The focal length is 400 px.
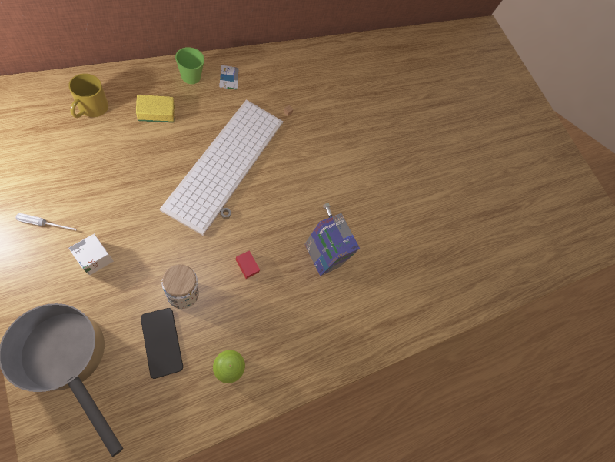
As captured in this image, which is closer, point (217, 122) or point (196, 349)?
point (196, 349)

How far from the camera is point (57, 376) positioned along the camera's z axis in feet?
2.830

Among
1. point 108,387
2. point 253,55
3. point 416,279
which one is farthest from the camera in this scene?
point 253,55

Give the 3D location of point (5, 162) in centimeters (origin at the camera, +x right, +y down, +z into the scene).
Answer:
(-75.3, -17.0, 100.2)

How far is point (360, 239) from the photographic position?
1150mm

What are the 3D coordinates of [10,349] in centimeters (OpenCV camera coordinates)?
(-60.3, 24.0, 81.6)

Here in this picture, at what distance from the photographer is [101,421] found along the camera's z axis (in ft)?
2.498

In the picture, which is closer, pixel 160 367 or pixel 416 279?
pixel 160 367

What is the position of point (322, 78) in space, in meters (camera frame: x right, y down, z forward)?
(0.050, -0.506, 1.332)

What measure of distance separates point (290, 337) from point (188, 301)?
0.885 ft

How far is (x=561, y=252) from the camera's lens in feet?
4.256

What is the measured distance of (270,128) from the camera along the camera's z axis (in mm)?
1196

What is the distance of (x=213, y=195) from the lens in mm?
1078

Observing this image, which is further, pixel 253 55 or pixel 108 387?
pixel 253 55

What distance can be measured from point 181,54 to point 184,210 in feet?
1.557

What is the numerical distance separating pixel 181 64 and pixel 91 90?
10.10 inches

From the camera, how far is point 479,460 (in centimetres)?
190.5

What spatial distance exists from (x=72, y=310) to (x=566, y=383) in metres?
2.379

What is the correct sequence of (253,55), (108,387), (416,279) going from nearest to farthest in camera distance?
(108,387), (416,279), (253,55)

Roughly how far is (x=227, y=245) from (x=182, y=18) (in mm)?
664

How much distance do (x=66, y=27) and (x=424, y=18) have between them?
121.7 cm

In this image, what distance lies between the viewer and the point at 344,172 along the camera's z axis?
122.0 cm

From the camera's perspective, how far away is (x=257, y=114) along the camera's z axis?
3.945ft
